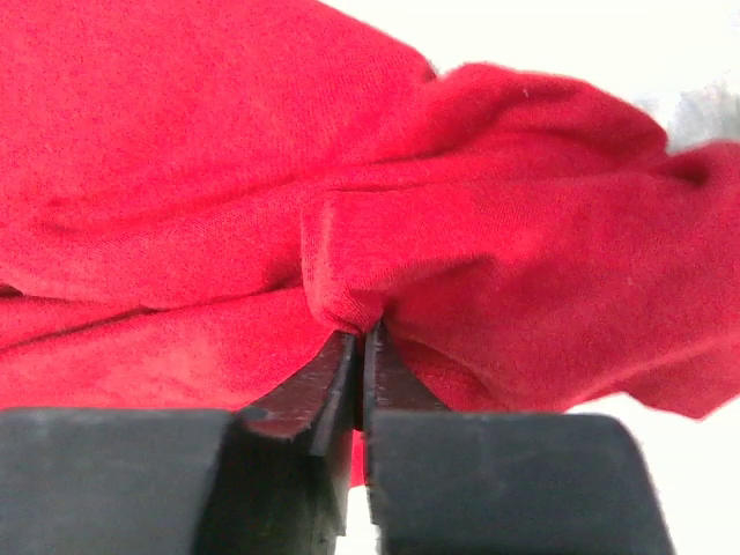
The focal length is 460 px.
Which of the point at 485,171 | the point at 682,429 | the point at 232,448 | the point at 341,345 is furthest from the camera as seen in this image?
the point at 682,429

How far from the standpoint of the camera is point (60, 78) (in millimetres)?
146

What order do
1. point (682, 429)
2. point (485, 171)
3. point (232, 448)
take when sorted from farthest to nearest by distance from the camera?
point (682, 429) → point (485, 171) → point (232, 448)

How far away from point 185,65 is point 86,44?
33mm

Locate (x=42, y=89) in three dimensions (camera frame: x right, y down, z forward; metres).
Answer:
(-0.110, -0.061, 0.147)

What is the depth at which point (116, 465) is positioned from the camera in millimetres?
31

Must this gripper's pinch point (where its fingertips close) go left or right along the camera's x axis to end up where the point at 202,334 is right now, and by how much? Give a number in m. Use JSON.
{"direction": "left", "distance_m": 0.051}

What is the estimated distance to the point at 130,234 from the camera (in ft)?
0.474

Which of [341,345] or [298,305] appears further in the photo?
[298,305]

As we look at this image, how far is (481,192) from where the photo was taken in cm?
12.9

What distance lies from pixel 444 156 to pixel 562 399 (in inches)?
3.25

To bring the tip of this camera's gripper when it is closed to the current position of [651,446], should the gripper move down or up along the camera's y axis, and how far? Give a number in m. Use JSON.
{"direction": "down", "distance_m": 0.047}

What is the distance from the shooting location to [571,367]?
0.443 ft

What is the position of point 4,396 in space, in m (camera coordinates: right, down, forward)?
(-0.134, 0.043, 0.161)

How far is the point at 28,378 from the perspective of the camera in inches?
6.20

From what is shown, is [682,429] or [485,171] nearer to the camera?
[485,171]

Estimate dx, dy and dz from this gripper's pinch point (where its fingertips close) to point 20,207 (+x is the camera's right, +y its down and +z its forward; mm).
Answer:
(-115, -41, 1)

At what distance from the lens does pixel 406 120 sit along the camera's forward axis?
136 millimetres

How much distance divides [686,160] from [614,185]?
0.026 metres

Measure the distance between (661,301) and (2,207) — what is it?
8.32 inches

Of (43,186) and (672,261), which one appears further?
(43,186)

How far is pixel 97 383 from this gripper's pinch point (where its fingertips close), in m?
0.098

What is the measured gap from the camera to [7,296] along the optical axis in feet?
0.513

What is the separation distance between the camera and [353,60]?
13.7 centimetres

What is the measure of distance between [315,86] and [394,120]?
0.089 feet

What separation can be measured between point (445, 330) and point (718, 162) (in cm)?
9.4

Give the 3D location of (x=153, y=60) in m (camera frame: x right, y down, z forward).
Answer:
(-0.072, -0.068, 0.143)
